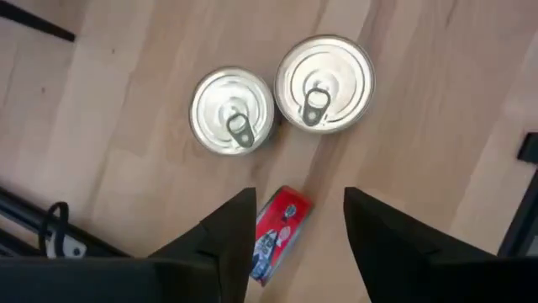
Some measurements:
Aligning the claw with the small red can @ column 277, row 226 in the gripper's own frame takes 0.005 m to the left and 0.067 m down.
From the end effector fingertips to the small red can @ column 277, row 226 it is 0.104 m.
